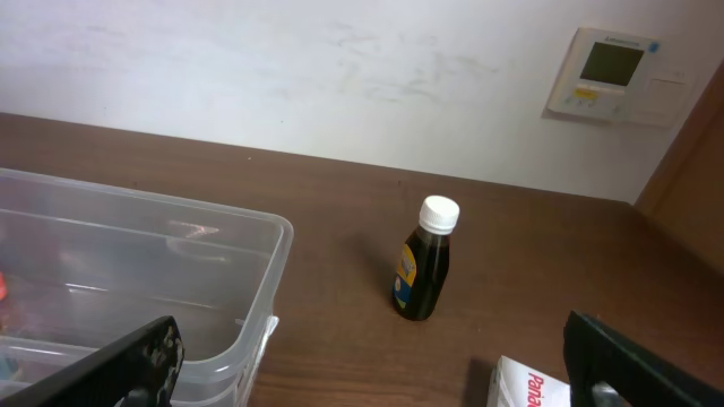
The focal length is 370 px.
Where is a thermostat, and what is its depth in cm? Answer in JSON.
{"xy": [618, 75], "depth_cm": 58.8}
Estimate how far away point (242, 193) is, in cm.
49.0
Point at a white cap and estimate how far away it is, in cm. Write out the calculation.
Pixel: (439, 215)
Edge pixels: (421, 209), (456, 220)
Size in pixels = √((456 − 421)² + (220 − 209)²) = 37 px
Actual size ≈ 2.9 cm
Depth = focal length × actual size ÷ size in pixels = 370 × 2.9 ÷ 37 = 29.0 cm
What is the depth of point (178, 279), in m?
0.311
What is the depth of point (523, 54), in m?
0.570
